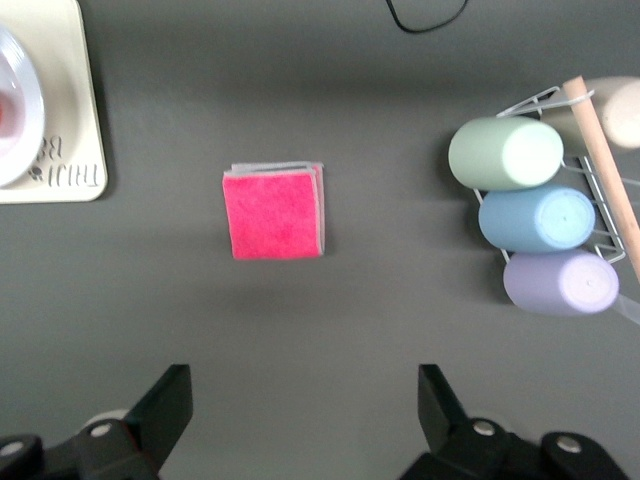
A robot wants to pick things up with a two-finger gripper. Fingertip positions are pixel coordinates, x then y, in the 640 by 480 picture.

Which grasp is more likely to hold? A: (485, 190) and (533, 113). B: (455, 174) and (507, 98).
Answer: A

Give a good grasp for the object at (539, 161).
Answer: [[502, 199], [512, 104]]

